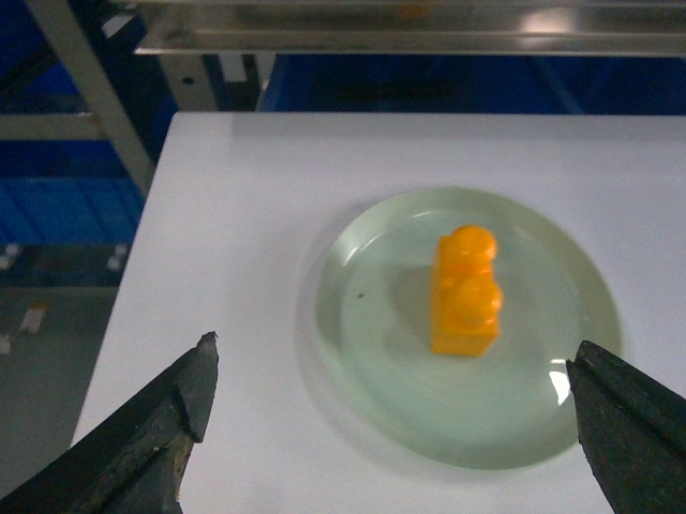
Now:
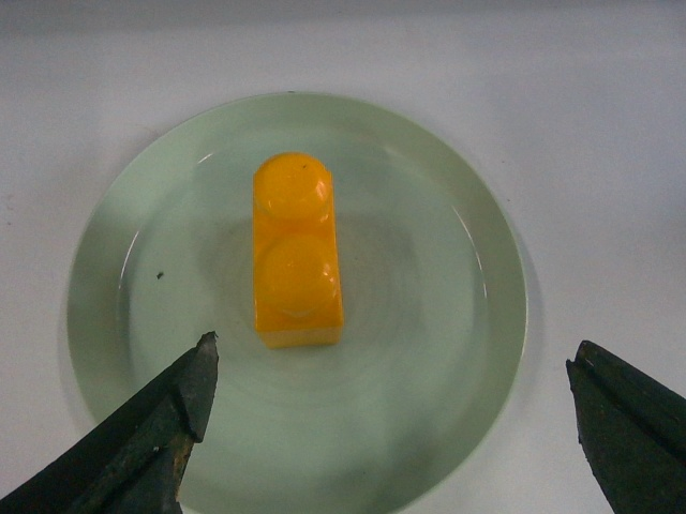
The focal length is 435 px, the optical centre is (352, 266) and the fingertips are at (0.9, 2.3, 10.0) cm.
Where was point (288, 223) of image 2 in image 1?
[473, 266]
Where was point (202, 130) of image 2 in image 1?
[394, 205]
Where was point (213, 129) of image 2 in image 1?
[402, 205]
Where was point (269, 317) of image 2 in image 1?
[453, 323]
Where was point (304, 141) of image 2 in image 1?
[461, 220]
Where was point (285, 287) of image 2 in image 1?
[471, 304]
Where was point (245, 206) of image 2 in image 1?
[418, 258]
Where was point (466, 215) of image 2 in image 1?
[576, 282]
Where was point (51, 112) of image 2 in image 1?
[293, 185]
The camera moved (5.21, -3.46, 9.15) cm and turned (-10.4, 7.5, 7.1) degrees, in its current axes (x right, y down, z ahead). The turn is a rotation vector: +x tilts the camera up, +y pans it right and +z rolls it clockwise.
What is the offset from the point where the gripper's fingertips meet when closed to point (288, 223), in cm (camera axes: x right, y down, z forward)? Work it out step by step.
Same point in image 1: (473, 266)
Lens distortion: small
Corrected for the turn = (473, 266) rotated by (10.4, -7.5, -7.1) degrees = (409, 176)
Shift in x = 409 - 288 = 121 px
Pixels from centre = 409 - 352 = 57 px
Depth = (focal length * move right - pixels from centre * move ahead) / shift = (435 * 5.21 - 57 * 9.15) / 121 = (2266.35 - 521.55) / 121 = 1744.8 / 121 = 14.4 cm
Right of the camera = (x - centre x) * depth / focal length = (288 - 352) * 14.4 / 435 = -2.1 cm
Down from the camera = (y - centre y) * depth / focal length = (223 - 266) * 14.4 / 435 = -1.4 cm
Offset = (right, down, depth) - fingertips = (-2.1, -1.4, 14.4) - (0.9, 2.3, 10.0) = (-3.0, -3.7, 4.4) cm
Would the fingertips close on that exact spot? no
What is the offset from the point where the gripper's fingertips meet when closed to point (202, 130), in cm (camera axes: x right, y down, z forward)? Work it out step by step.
Same point in image 1: (394, 205)
Lens distortion: small
Corrected for the turn = (394, 205) rotated by (10.4, -7.5, -7.1) degrees = (324, 120)
Shift in x = 324 - 202 = 122 px
Pixels from centre = 324 - 352 = -28 px
Depth = (focal length * move right - pixels from centre * move ahead) / shift = (435 * 5.21 - (-28) * 9.15) / 122 = (2266.35 - (-256.2)) / 122 = 2522.55 / 122 = 20.7 cm
Right of the camera = (x - centre x) * depth / focal length = (202 - 352) * 20.7 / 435 = -7.1 cm
Down from the camera = (y - centre y) * depth / focal length = (130 - 266) * 20.7 / 435 = -6.5 cm
Offset = (right, down, depth) - fingertips = (-7.1, -6.5, 20.7) - (0.9, 2.3, 10.0) = (-8.0, -8.8, 10.7) cm
Would the fingertips close on that exact spot? no
